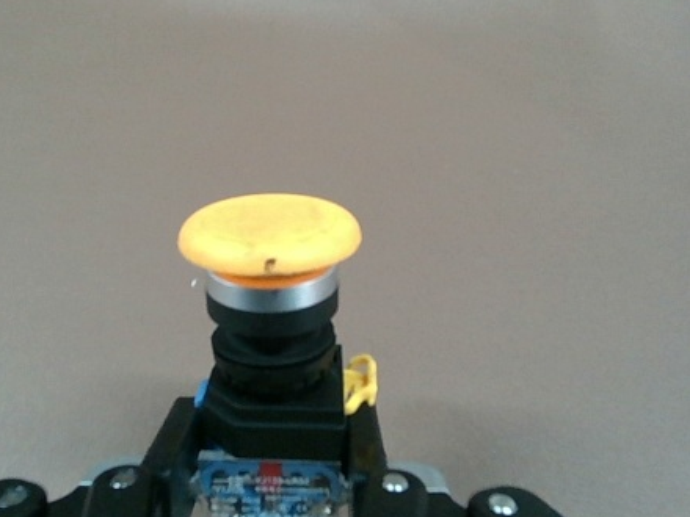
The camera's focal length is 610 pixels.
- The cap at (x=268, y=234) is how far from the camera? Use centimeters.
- About 12.0 cm
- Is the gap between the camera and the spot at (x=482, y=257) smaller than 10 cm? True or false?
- False
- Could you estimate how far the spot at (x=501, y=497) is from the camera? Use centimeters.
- About 11.5 cm
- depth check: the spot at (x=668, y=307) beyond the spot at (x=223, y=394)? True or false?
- True
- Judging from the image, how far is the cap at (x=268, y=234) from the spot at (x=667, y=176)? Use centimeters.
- About 21.3 cm
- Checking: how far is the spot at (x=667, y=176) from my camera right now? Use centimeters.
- About 26.5 cm
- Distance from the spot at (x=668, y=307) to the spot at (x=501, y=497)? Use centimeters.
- About 14.5 cm
